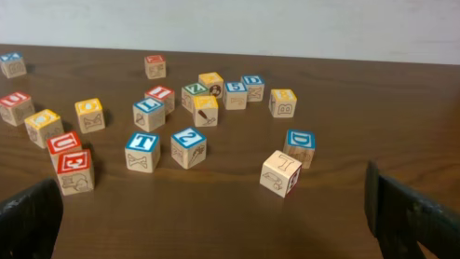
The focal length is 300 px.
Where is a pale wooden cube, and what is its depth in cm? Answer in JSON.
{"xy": [281, 168], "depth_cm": 30.5}
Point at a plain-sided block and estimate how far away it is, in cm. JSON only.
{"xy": [16, 106], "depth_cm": 37.8}
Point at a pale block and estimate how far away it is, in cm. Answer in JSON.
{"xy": [142, 148], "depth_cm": 31.8}
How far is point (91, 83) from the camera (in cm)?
49.4
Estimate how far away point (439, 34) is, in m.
0.62
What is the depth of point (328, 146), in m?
0.39
